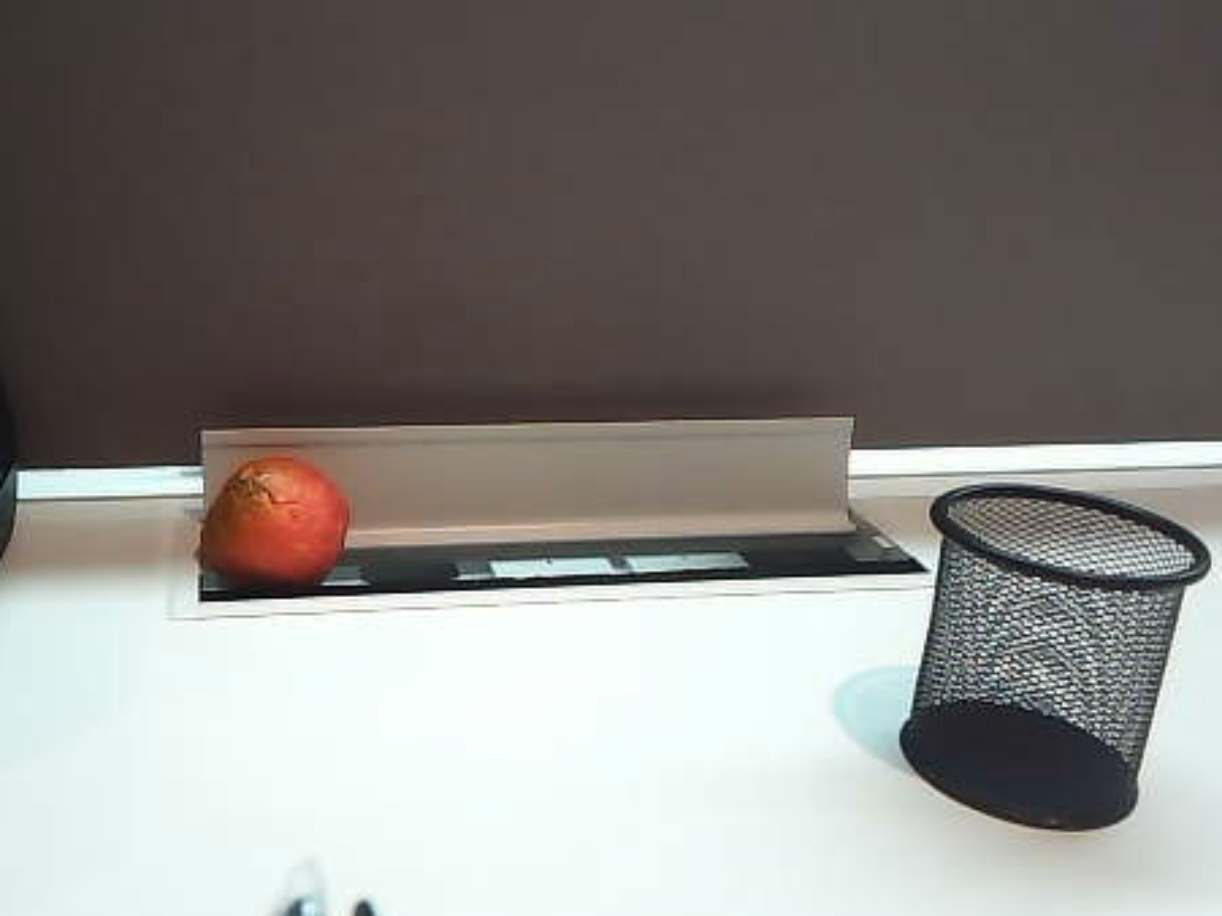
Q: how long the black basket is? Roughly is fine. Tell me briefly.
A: I'd say 13 cm.
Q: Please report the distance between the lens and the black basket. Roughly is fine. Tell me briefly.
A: It's 41 cm away.
